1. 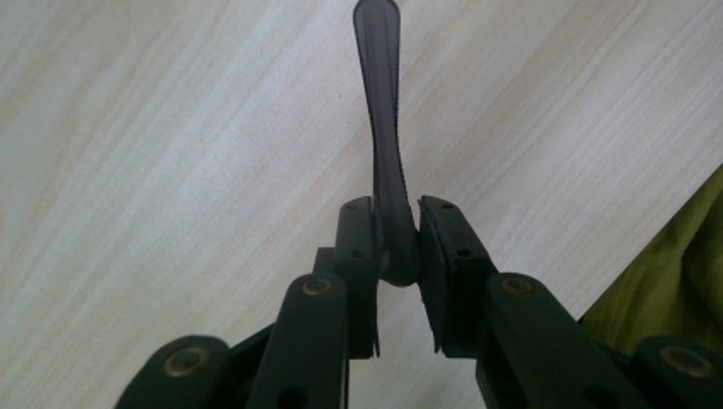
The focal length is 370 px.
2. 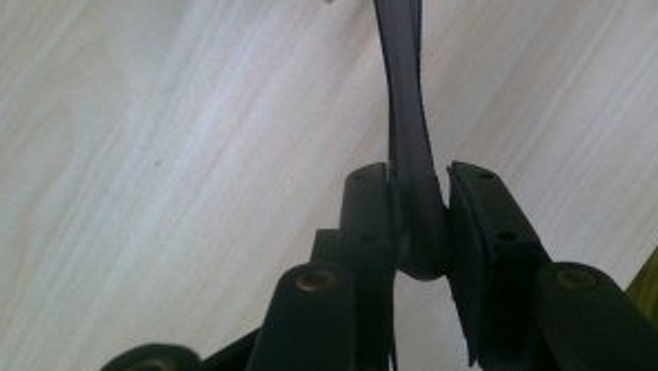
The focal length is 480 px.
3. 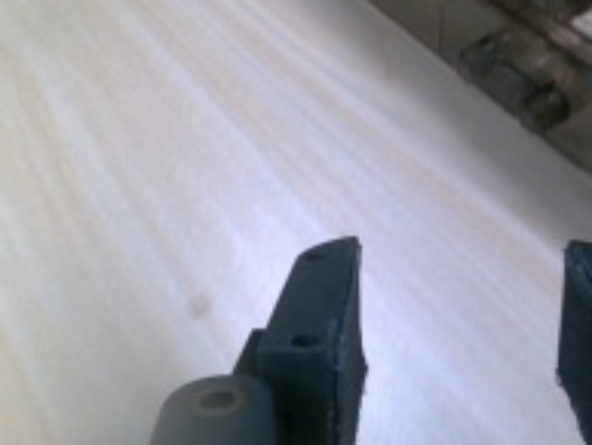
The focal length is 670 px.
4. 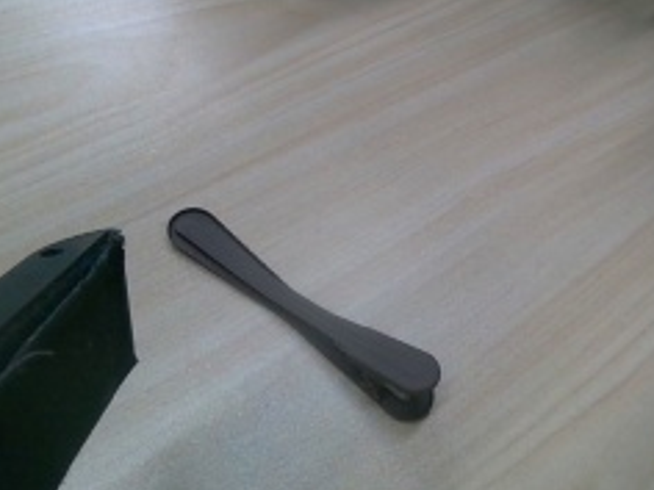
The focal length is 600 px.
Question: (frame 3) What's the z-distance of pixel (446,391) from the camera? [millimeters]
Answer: 146

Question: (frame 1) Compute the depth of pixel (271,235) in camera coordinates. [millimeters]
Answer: 168

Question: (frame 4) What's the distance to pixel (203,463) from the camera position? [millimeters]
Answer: 133

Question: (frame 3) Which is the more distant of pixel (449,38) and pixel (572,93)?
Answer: pixel (449,38)

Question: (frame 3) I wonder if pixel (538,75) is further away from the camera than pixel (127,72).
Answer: no

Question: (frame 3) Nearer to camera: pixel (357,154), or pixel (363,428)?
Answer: pixel (363,428)

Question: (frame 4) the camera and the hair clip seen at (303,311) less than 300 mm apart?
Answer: yes

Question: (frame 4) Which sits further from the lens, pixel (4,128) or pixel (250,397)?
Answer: pixel (4,128)

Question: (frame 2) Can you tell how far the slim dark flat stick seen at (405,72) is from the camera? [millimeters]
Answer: 88

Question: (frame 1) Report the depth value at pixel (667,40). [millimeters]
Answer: 169

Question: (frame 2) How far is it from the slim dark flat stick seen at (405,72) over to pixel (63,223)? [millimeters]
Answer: 175

